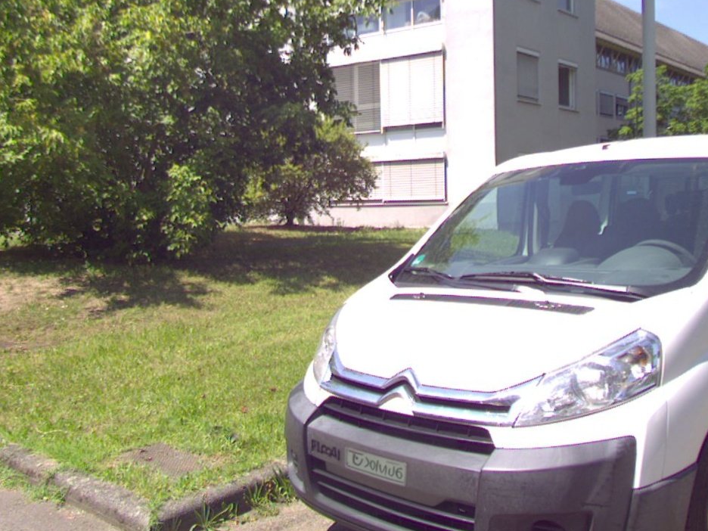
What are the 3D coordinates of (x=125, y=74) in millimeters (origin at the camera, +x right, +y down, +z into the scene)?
(-3371, -2745, 10948)

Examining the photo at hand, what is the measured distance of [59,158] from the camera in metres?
10.1

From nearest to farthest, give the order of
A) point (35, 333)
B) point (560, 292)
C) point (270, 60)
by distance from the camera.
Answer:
point (560, 292)
point (35, 333)
point (270, 60)

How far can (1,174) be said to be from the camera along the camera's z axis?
385 inches

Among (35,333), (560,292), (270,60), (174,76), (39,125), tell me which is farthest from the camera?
(270,60)

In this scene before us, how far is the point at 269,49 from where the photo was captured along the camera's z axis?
1072cm

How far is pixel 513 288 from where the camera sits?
128 inches

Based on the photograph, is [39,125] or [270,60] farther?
[270,60]

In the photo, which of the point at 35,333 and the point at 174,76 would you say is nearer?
the point at 35,333

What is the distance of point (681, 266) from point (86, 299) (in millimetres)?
7283

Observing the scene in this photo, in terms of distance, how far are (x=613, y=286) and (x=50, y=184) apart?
33.2 ft

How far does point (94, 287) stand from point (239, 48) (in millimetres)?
3571

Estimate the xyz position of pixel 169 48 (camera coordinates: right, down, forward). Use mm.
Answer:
(-2391, -2736, 9623)

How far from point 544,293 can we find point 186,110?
873 cm

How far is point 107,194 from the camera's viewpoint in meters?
10.3

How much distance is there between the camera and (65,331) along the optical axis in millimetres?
7927

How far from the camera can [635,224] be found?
18.0ft

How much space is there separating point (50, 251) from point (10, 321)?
10.8 feet

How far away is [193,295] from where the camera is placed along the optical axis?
29.7 ft

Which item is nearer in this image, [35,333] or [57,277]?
[35,333]

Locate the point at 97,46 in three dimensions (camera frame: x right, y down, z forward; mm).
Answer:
(-3505, -2915, 10148)

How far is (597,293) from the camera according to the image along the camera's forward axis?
299 cm

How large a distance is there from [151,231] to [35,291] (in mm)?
1907
